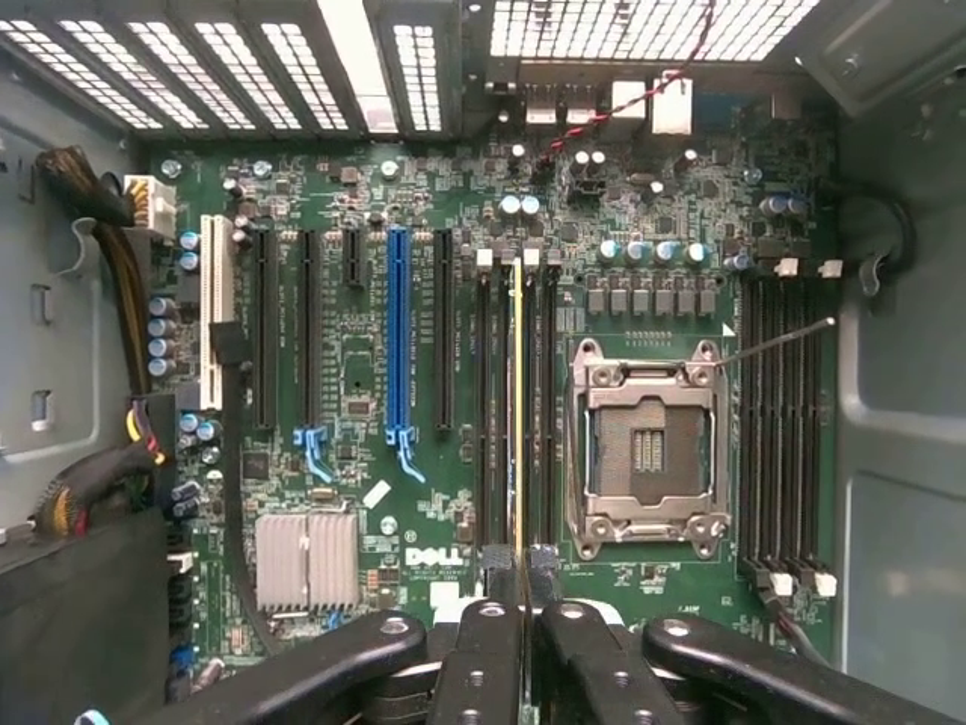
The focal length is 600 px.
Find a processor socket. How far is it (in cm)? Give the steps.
Pixel: (648, 438)
Opposite edges: (649, 361), (649, 541)
Apparent size = 541 - 361 = 180 px
Physical size ≈ 8.4 cm
Depth = focal length * physical size / apparent size = 600 * 8.4 / 180 = 28.0 cm
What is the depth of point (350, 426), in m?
0.28
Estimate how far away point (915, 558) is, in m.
0.24
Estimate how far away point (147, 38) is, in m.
0.19
